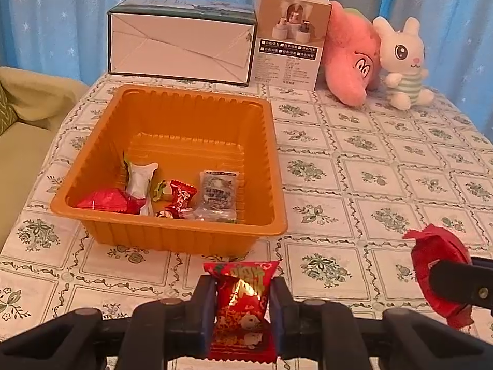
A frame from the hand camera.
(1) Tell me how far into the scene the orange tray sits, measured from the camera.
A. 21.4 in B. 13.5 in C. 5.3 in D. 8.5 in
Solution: A.
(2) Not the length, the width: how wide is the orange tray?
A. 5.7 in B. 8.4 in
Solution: B.
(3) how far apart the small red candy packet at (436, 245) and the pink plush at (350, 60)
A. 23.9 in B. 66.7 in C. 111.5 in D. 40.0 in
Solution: A.
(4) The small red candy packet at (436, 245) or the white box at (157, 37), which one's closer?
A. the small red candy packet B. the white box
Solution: A.
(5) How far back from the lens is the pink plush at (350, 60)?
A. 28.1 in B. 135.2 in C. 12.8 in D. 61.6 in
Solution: A.
